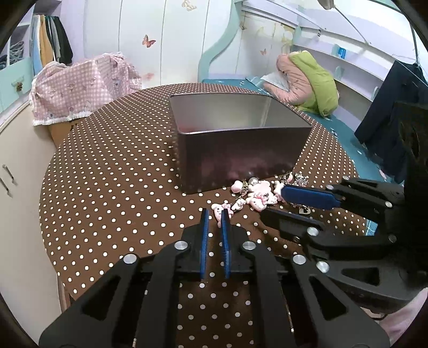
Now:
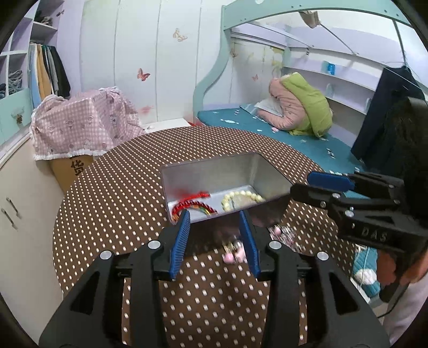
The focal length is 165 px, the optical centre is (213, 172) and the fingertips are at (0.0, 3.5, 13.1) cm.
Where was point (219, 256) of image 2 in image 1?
[228, 192]
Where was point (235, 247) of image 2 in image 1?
[248, 185]
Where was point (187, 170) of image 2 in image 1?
[196, 101]
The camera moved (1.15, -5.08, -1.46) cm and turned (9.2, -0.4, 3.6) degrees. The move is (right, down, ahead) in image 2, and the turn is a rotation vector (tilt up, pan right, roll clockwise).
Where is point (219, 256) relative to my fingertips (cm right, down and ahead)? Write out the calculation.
Match in image 1: (228, 192)
Lens distortion: too large to triangulate
Estimated depth ≈ 17.4 cm
Right of the camera ≈ 0.7 cm
Down from the camera ≈ 9.7 cm
From the fingertips = (right, down, depth) - fingertips = (0.7, 9.7, 17.4) - (0.0, 3.5, 13.1) = (0.7, 6.2, 4.3) cm
Is that point where the fingertips would close? no
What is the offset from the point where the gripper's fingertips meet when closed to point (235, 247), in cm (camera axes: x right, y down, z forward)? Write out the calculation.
Match in image 1: (248, 185)
Lens distortion: too large to triangulate
Estimated depth ≈ 17.8 cm
Right of the camera ≈ 2.5 cm
Down from the camera ≈ 8.8 cm
From the fingertips = (right, down, depth) - fingertips = (2.5, 8.8, 17.8) - (0.0, 3.5, 13.1) = (2.5, 5.3, 4.7) cm
Is that point where the fingertips would close? no
